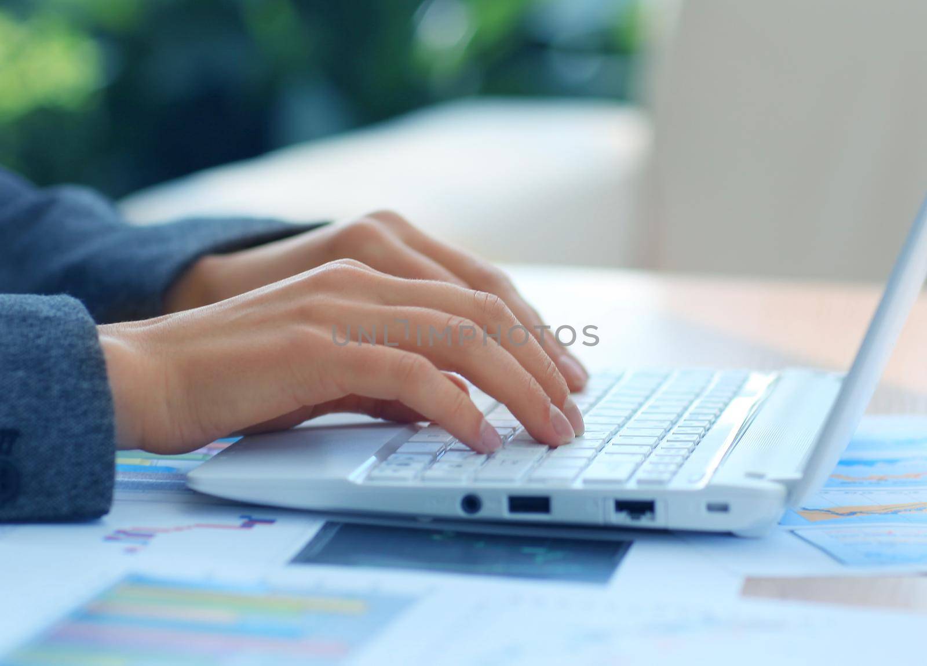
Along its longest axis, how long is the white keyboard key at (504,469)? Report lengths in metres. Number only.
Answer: 0.019
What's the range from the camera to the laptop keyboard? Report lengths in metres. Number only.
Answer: 0.530
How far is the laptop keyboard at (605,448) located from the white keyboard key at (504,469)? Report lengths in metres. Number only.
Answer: 0.041
